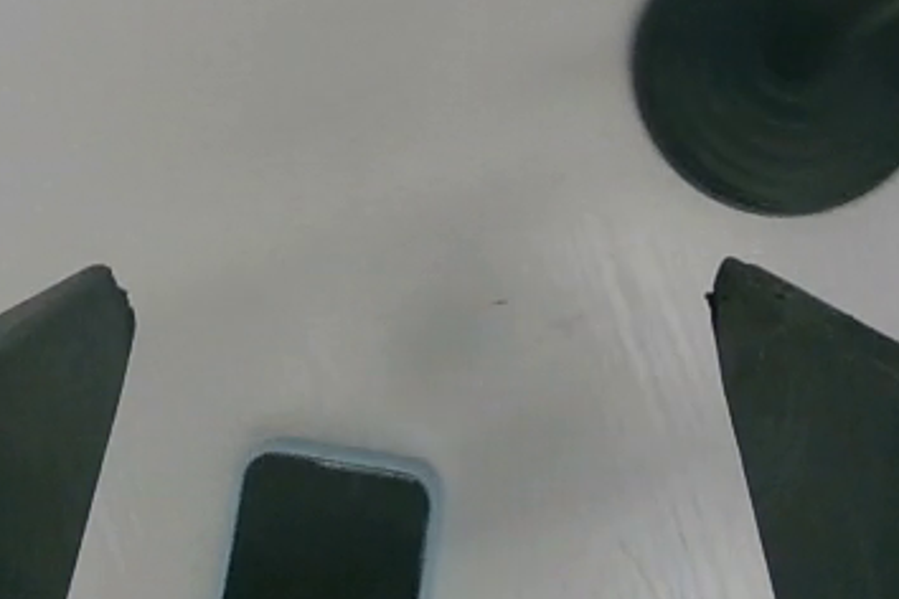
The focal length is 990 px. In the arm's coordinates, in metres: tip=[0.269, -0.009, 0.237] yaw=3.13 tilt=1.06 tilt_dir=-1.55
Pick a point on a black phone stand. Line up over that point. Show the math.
Black phone stand: at (788, 64)
Going straight down, the gripper lands at: (468, 317)
Error right in the image ≈ 0.117 m
Error up in the image ≈ 0.088 m
Image right, in the arm's axes = (cos(yaw), sin(yaw)) = (cos(3.13), sin(3.13)) = (-1.000, 0.012)
Image up, in the arm's axes = (-sin(yaw), cos(yaw)) = (-0.012, -1.000)
Move = error right × image right + error up × image up = 0.117 × (-1.000, 0.012) + 0.088 × (-0.012, -1.000) = (-0.118, -0.087) m
Goal = tip + move = (0.269, -0.009) + (-0.118, -0.087) = (0.151, -0.096) m
Length of the move = √((-0.118)² + (-0.087)²) = 0.147 m
Lined up already (within 0.02 m)? 0.147 ≥ 0.02, so no
